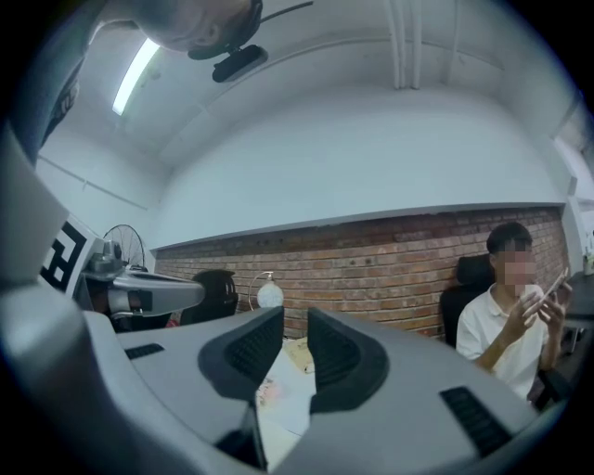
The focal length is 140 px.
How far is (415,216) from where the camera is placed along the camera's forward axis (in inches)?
26.48

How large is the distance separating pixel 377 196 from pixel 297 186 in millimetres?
470

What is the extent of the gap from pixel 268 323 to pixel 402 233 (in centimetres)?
84.8

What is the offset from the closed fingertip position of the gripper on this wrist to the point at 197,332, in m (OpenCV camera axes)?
(-0.042, -0.007, -0.056)

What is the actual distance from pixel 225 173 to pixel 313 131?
2.922ft

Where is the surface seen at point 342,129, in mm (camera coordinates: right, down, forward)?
(322, -805, 859)

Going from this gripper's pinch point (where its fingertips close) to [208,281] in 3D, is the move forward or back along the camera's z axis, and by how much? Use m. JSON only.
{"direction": "forward", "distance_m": 0.501}

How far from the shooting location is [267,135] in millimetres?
1140

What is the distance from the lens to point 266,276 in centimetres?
90.5

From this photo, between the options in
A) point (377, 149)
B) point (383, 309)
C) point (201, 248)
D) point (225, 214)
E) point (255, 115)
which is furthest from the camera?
point (255, 115)

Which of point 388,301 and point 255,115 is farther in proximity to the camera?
point 255,115

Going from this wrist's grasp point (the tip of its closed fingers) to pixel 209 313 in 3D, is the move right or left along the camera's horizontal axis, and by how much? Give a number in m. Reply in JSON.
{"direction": "left", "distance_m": 0.415}

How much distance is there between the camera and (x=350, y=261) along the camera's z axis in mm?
749

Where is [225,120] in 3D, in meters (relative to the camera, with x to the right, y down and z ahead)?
(-1.049, -1.660, 1.482)

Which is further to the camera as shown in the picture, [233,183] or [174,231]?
[174,231]

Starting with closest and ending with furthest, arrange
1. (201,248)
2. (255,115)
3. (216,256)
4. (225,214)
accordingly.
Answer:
(225,214), (216,256), (201,248), (255,115)

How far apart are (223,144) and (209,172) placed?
0.45 m

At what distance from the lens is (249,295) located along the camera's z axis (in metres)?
0.90

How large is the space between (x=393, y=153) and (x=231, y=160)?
1.41 metres

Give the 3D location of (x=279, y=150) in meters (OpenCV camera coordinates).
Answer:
(-0.158, -0.698, 1.008)

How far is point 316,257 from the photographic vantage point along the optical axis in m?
0.82

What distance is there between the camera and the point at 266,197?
915mm

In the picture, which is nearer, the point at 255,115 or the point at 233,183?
the point at 233,183

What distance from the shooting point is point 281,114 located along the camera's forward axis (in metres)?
1.19

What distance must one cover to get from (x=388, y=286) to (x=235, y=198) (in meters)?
1.21

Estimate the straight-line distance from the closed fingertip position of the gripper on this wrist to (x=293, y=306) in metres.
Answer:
0.77

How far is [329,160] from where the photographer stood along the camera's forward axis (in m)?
0.82
